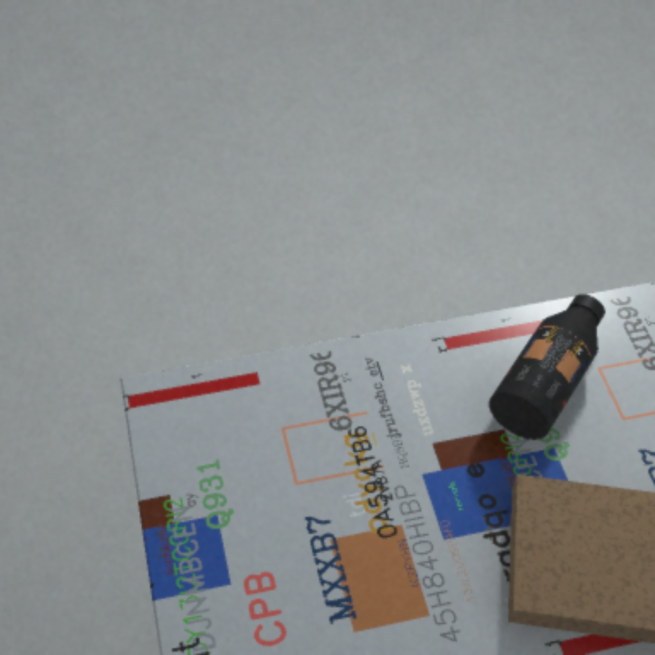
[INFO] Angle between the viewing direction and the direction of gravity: 37 degrees
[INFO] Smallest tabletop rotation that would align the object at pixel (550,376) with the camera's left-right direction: 57 degrees
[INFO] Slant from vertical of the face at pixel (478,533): 90 degrees
